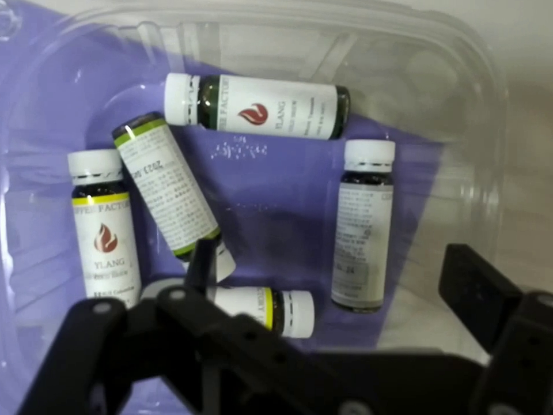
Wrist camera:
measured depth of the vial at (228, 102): 18.1 cm
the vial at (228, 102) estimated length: 8.0 cm
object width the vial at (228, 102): 2.4 cm
